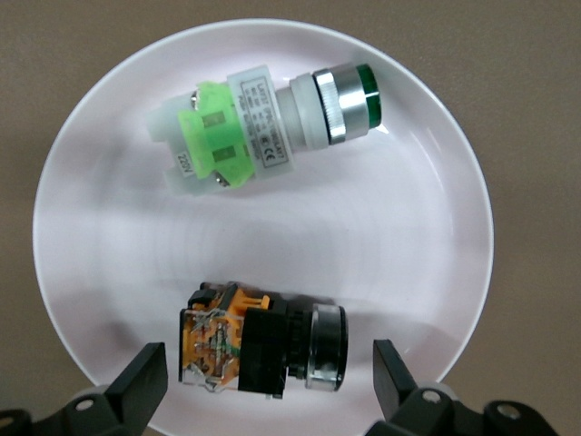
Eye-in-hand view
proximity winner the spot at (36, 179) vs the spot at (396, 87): the spot at (396, 87)
